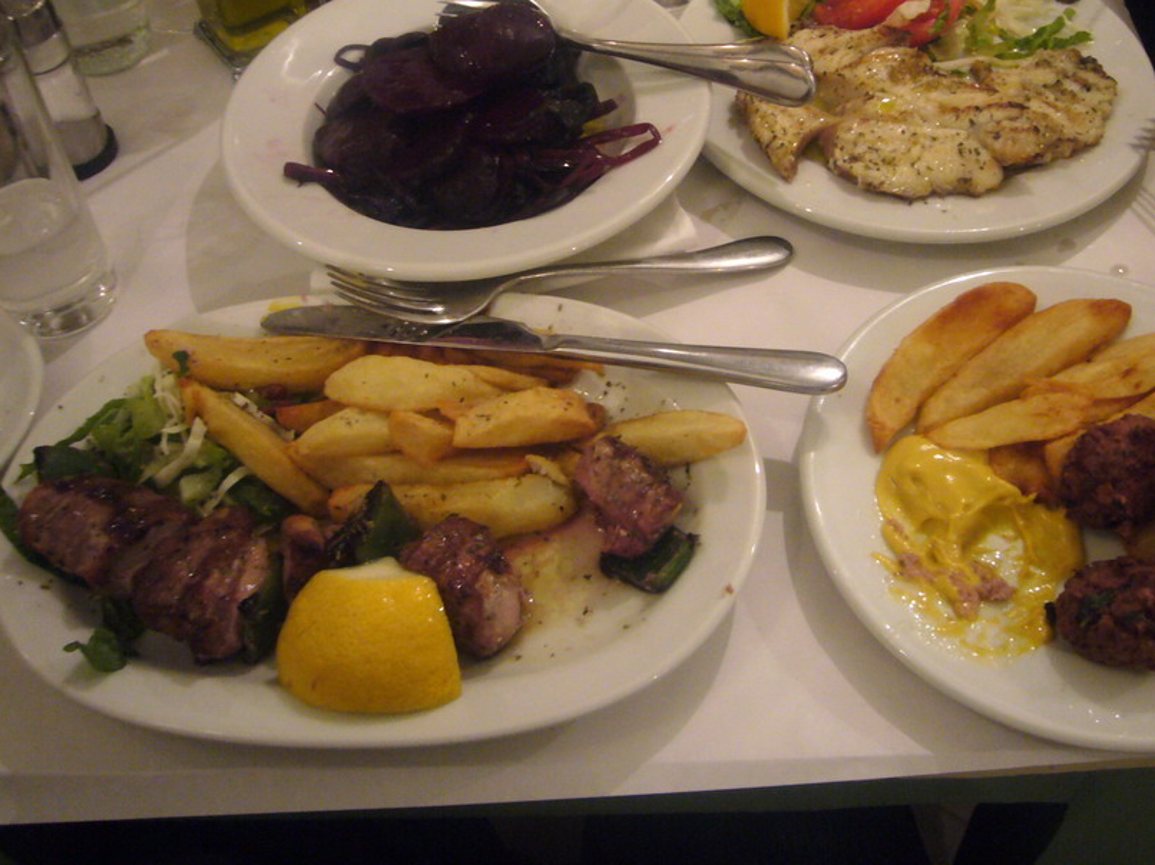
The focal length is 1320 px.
Query: Looking at this photo, what's the depth of the knife located at 582,348? Tell me briefly.
Result: The camera is 20.0 inches from the knife located at 582,348.
Query: Tell me which of the plate of french fries located at 467,483 and the bowl of beetroot located at 462,126 is more distant from the lens. Tell me briefly.
Result: I'd go with the bowl of beetroot.
Query: Measure the plate of french fries located at 467,483 to the knife located at 582,348, straight line. Tell me briefly.
Result: About 2.7 inches.
Query: Along whichever side is longest, how long is the knife located at 582,348? Tell me briefly.
Result: Around 8.7 inches, longest side.
